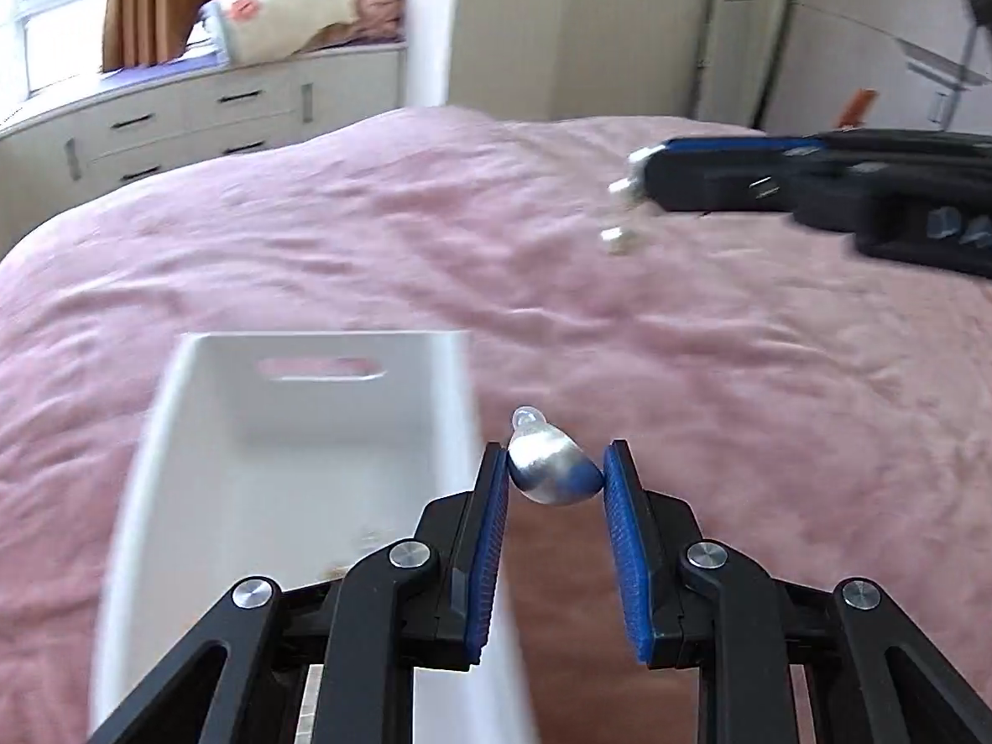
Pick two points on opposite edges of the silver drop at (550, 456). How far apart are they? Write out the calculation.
Physical size ~ 1.7 cm
Edges: (518, 489), (570, 437)
Apparent size = sqrt((570 - 518)**2 + (489 - 437)**2) = 74 px
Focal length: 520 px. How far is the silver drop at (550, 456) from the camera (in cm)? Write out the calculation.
Distance = focal length * physical size / apparent size = 520 * 1.7 / 74 = 11.9 cm
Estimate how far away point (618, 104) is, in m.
1.863
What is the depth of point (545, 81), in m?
1.489
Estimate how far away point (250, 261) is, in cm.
47.5
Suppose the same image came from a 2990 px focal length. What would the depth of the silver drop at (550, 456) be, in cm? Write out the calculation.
Distance = focal length * physical size / apparent size = 2990 * 1.7 / 74 = 68.7 cm
